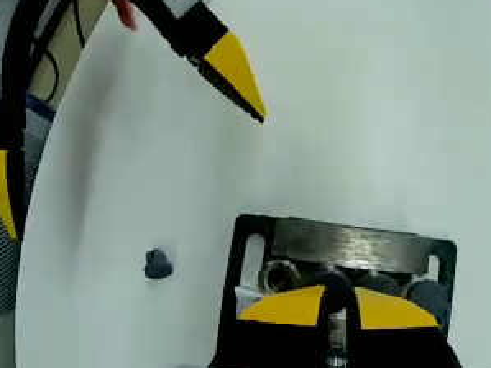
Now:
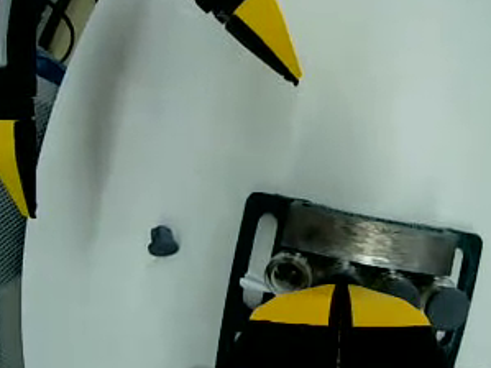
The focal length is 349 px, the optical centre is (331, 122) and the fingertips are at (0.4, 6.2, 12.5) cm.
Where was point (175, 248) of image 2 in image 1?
[169, 270]
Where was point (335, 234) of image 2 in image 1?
[320, 242]
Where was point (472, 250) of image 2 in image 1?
[447, 253]
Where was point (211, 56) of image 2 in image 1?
[189, 92]
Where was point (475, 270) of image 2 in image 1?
[452, 270]
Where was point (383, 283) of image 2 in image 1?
[366, 281]
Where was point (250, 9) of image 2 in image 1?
[218, 53]
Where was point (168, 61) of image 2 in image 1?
[150, 99]
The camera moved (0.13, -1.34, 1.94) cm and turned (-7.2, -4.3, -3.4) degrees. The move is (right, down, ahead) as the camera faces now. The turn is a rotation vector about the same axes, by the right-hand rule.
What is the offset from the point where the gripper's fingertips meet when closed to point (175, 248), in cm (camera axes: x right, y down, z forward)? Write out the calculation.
In image 1: (169, 270)
Lens distortion: too large to triangulate
Depth ≈ 18.2 cm
Right of the camera ≈ -9.2 cm
Down from the camera ≈ 7.4 cm
Offset = (right, down, depth) - fingertips = (-9.2, 7.4, 18.2) - (0.4, 6.2, 12.5) = (-9.6, 1.2, 5.7) cm
If I closed now, would that point be between the fingertips? no
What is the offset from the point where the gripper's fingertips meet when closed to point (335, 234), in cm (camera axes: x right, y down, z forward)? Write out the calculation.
In image 1: (320, 242)
Lens distortion: small
With the camera's turn undone = (320, 242) rotated by (7.2, 4.3, 3.4) degrees = (341, 195)
Disparity in y = 195 - 234 = -39 px
Pixels from centre = 195 - 122 = 73 px
Depth = (focal length · move down - pixels from centre · move ahead) / disparity = (349 · (-1.34) - 73 · 1.94) / (-39) = (-467.66 - 141.62) / (-39) = -609.28 / (-39) = 15.6 cm
Right of the camera = (x - centre x) · depth / focal length = (335 - 331) · 15.6 / 349 = 0.2 cm
Down from the camera = (y - centre y) · depth / focal length = (234 - 122) · 15.6 / 349 = 5.0 cm
Offset = (right, down, depth) - fingertips = (0.2, 5.0, 15.6) - (0.4, 6.2, 12.5) = (-0.2, -1.2, 3.1) cm
If I closed now, would that point be between the fingertips? no
